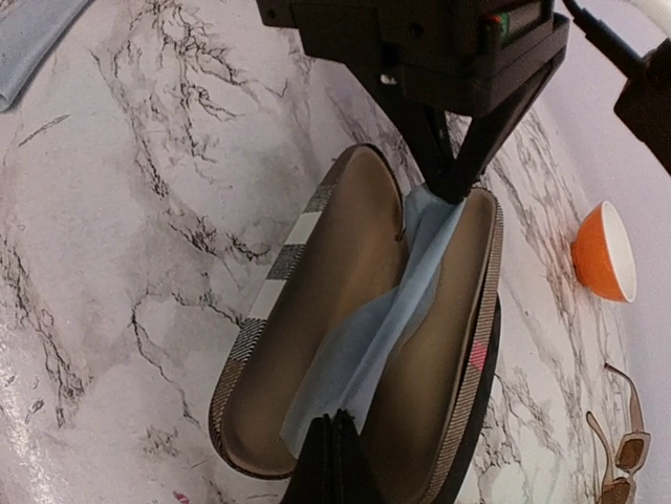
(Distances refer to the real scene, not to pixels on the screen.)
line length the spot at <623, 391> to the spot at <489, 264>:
46.2 centimeters
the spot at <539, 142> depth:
38.8 centimeters
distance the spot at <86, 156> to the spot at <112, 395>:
10.5 centimeters
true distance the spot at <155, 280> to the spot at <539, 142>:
44.5 centimeters
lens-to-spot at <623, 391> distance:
36.6 centimeters
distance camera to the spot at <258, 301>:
12.8 centimeters
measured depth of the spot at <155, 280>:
14.1 centimeters
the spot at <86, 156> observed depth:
13.7 centimeters
